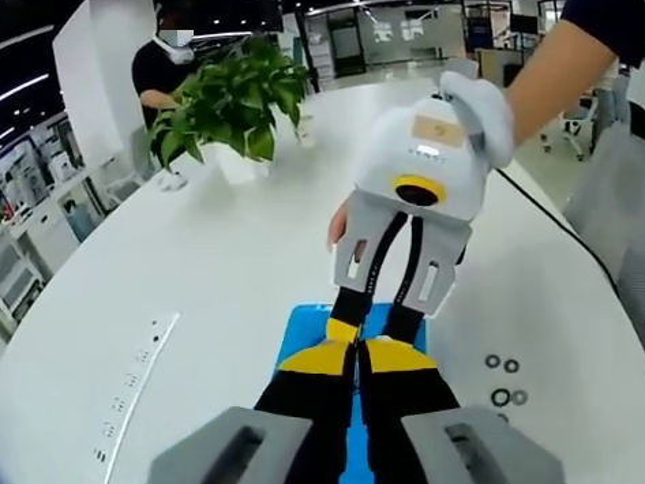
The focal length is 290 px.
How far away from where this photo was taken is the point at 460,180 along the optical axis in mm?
123

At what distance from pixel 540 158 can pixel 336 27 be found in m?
5.158

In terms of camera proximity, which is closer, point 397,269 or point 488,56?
point 397,269

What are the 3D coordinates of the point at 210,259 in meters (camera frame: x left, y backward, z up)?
(0.189, -0.460, -0.033)

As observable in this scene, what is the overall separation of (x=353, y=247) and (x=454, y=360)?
15.9cm

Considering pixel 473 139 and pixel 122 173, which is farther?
pixel 122 173

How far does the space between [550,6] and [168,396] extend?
706.2 centimetres

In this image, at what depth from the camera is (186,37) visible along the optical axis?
1086 millimetres

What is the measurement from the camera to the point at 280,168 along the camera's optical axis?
71.0 centimetres

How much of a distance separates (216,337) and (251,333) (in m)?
0.049

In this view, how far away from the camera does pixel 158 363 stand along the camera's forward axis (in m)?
0.303

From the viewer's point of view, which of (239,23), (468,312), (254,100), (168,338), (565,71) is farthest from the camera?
(239,23)

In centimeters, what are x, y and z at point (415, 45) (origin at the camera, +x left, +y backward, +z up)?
(-185.8, -475.5, 408.1)

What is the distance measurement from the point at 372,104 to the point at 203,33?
15.989 ft

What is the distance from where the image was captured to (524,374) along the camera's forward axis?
19.7 cm

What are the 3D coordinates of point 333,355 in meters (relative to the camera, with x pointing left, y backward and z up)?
(-0.003, -0.107, -0.045)

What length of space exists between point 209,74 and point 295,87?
20.6 cm

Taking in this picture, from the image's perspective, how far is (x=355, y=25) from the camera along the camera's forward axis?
4761mm

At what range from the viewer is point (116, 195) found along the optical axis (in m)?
2.031

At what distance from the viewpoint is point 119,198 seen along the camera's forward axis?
205.3cm

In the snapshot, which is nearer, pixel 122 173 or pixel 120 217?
pixel 120 217

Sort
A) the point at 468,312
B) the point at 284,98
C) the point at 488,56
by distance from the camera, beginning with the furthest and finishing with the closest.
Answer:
the point at 488,56, the point at 284,98, the point at 468,312

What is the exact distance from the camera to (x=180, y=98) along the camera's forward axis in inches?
22.67
